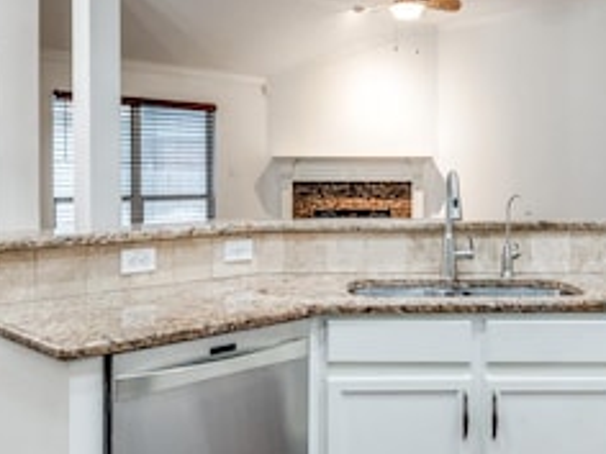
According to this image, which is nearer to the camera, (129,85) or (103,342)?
(103,342)

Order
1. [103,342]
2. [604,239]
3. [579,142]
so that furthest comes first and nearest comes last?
[579,142] > [604,239] > [103,342]

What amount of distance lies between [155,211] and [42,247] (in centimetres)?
573

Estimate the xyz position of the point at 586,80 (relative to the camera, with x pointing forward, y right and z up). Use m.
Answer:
(6.92, 2.67, 1.38)

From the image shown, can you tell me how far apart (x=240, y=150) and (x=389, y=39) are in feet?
6.54

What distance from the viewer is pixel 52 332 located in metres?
1.85

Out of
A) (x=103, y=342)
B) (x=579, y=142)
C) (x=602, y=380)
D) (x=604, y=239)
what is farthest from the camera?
(x=579, y=142)

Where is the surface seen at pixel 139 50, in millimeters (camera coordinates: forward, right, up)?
(7221, -1510, 1676)

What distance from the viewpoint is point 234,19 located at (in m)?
7.00

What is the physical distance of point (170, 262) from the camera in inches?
101

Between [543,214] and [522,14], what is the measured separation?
6.58 feet

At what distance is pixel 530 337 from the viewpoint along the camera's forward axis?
84.5 inches

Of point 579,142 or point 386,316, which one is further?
point 579,142

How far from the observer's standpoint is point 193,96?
792cm

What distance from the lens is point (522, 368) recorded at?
7.09 ft

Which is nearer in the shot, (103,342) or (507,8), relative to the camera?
(103,342)

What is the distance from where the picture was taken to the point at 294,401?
2.14 m

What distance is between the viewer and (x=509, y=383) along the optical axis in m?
2.16

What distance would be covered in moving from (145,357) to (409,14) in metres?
4.20

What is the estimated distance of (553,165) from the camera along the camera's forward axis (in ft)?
23.7

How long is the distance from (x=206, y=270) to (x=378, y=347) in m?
0.74

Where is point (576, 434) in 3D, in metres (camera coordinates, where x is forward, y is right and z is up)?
(2.16, 0.78, -0.59)

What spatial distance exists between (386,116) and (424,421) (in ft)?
20.3
